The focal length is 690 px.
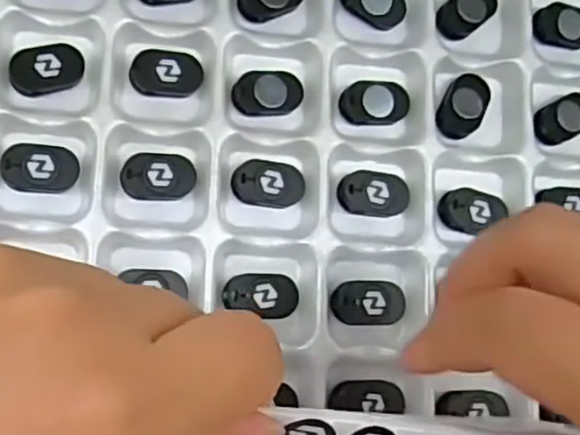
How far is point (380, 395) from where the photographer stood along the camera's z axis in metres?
0.28

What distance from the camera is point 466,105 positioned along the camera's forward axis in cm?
30.5

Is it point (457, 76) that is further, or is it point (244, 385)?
point (457, 76)

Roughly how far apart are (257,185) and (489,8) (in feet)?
0.44

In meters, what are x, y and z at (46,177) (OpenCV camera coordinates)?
(-0.094, -0.015, 0.259)

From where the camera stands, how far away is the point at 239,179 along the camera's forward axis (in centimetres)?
27.4

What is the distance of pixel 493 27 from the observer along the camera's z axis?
0.32 m

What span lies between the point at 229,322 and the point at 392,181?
163mm

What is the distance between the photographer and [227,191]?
280 millimetres

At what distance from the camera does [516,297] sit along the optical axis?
0.16 meters

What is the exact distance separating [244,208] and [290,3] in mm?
91

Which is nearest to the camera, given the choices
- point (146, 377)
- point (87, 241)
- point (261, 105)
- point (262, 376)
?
point (146, 377)

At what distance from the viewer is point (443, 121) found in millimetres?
304

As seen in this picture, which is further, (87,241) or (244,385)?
(87,241)

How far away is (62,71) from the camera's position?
267 mm

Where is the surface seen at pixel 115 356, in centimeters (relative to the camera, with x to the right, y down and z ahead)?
(-3.0, 2.4, 11.6)

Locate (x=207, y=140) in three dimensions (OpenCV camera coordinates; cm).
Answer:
(-3.3, -3.0, 27.2)

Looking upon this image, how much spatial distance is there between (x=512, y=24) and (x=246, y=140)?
0.13 m

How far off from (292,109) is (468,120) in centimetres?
7.6

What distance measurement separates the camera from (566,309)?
15.7 cm

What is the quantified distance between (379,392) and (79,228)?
0.13 metres

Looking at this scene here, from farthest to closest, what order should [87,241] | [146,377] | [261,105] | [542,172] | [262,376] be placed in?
[542,172] → [261,105] → [87,241] → [262,376] → [146,377]

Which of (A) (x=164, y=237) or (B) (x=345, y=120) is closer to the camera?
(A) (x=164, y=237)
